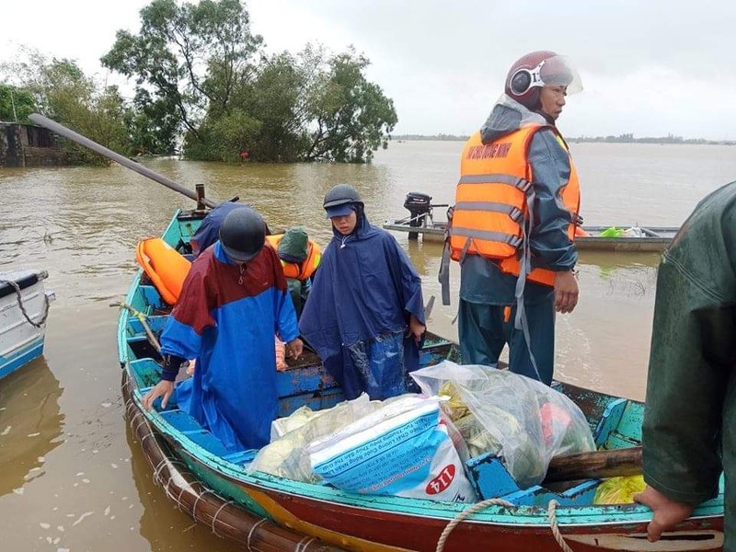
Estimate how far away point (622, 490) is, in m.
2.29
